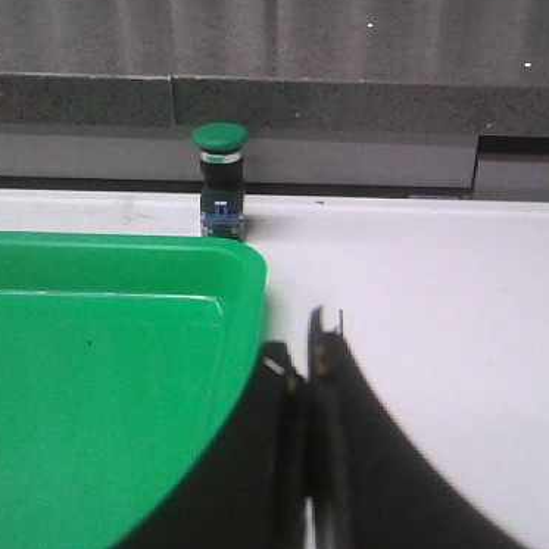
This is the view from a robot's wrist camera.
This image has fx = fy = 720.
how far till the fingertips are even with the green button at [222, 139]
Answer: Ignoring sideways offset, the green button at [222, 139] is ahead of the fingertips along the approach axis by 14.1 inches.
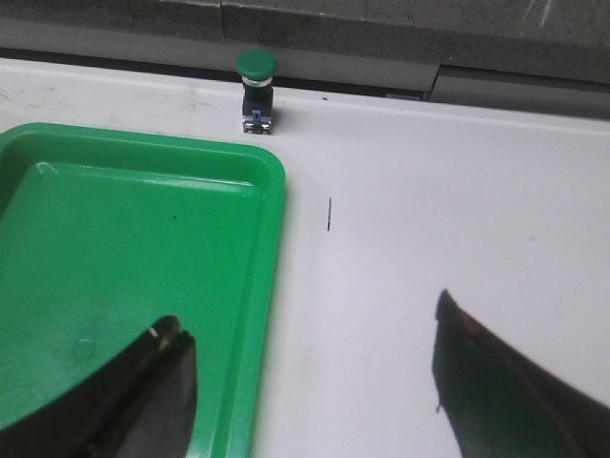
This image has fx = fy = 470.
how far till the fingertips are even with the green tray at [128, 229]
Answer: Ignoring sideways offset, the green tray at [128, 229] is ahead of the fingertips along the approach axis by 11.0 inches.
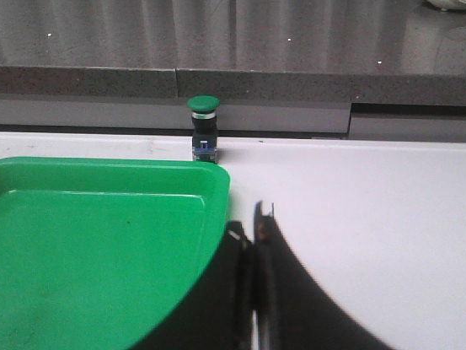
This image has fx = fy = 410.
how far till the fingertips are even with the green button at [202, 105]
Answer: Ignoring sideways offset, the green button at [202, 105] is ahead of the fingertips along the approach axis by 14.0 inches.
